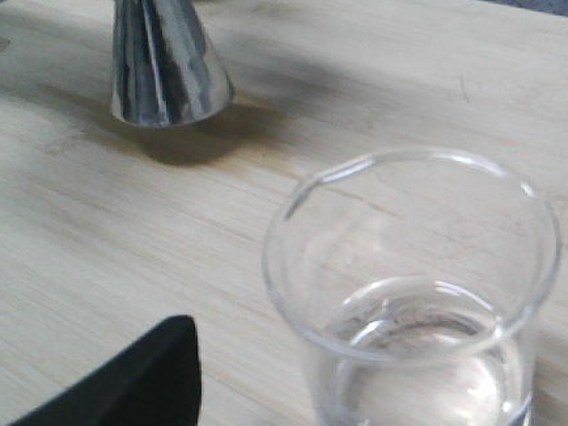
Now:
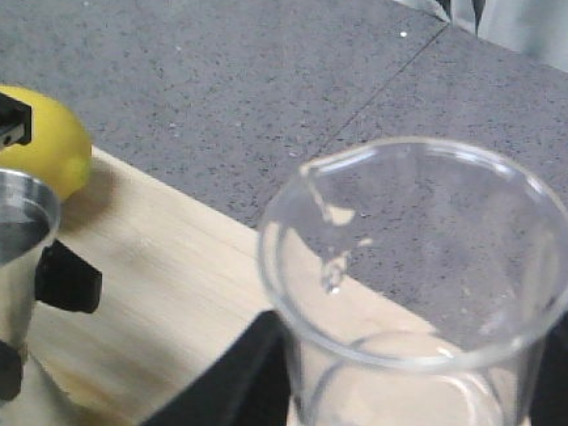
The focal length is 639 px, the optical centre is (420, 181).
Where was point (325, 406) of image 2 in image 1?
moved
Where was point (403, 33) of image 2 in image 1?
out of view
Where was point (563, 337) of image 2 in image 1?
on the gripper
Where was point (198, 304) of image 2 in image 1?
[346, 34]
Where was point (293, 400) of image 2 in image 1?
on the gripper
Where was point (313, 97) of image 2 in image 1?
out of view
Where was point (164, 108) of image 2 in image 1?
out of view
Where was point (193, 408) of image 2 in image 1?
on the gripper
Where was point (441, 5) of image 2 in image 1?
out of view
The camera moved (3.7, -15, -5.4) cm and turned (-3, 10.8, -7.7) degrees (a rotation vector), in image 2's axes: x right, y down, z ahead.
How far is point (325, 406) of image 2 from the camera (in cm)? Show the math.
Same point in image 1: it moved, so can't triangulate
Depth ≈ 11.2 cm
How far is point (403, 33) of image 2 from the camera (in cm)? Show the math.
Same point in image 1: out of view, so can't triangulate
Depth ≈ 59.0 cm
